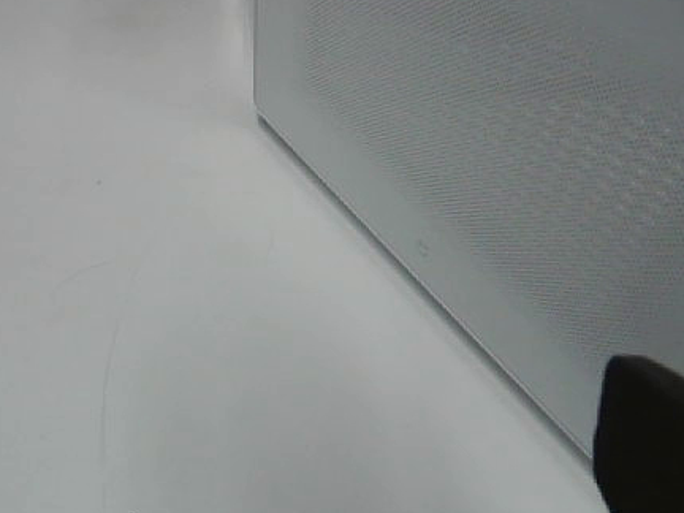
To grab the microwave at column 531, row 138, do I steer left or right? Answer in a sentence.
With respect to the fingers, the microwave at column 531, row 138 is located on the right.
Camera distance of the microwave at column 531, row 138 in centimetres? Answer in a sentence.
Looking through the camera, the microwave at column 531, row 138 is about 32.8 cm away.
